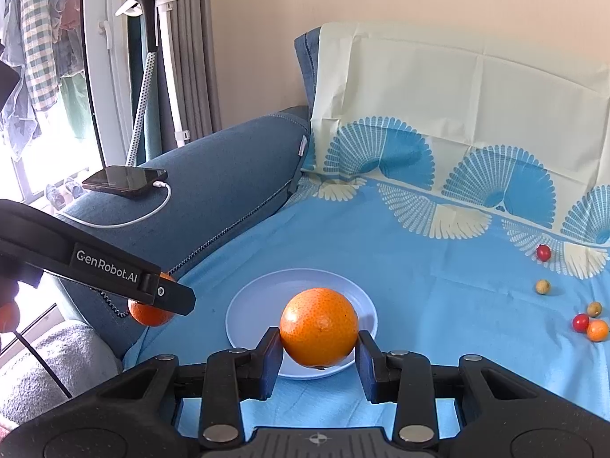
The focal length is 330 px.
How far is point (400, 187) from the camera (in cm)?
71.5
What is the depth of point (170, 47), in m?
0.71
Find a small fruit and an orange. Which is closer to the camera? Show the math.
Small fruit: pixel (598, 329), depth ≈ 37.0 cm
Orange: pixel (319, 321), depth ≈ 12.6 cm
Comparison: 12.6 < 37.0
Answer: orange
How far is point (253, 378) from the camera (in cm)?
9.3
